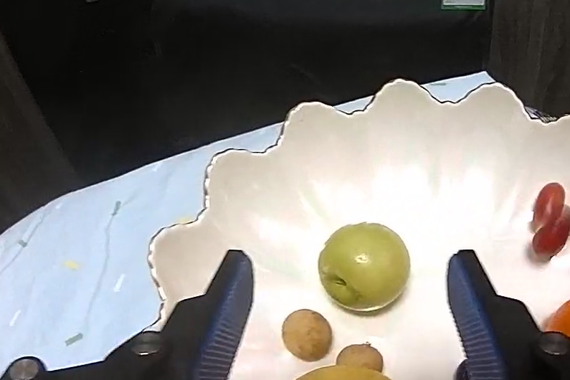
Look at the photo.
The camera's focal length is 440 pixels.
Which sideways nudge to the green apple is the risky one with the dark built-in dishwasher nearby, left or right from the camera's view?
=> left
Would the dark built-in dishwasher need a longer hook than the green apple to pull it in to the camera?
=> yes
When a scanner sweeps this picture from top to bottom, does it reach the dark built-in dishwasher earlier than the green apple?
=> yes
The gripper is over the green apple and must go to the dark built-in dishwasher. Which way across the image should it move, left or right?
=> left
If the green apple and the dark built-in dishwasher were slid sideways until both sat on one line of sight from the camera, which would be hidden behind the other, the dark built-in dishwasher or the green apple?
=> the dark built-in dishwasher
